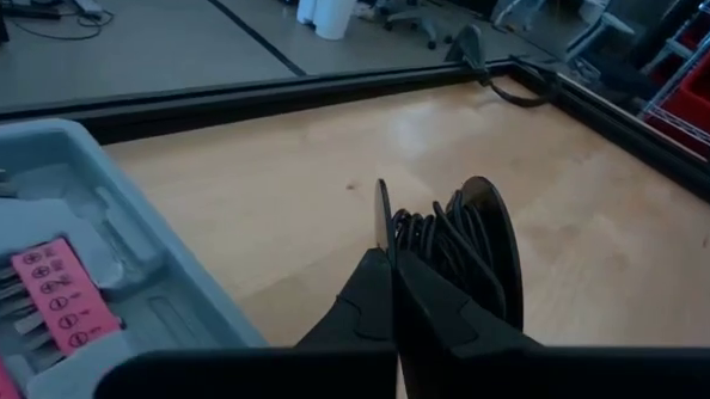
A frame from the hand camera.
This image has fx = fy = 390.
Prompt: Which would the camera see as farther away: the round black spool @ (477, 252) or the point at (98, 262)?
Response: the point at (98, 262)

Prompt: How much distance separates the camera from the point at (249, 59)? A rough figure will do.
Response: 211 cm

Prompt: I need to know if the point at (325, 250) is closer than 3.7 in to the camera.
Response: no

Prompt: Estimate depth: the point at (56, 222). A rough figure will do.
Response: 16 cm

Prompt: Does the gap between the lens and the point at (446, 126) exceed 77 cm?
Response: no

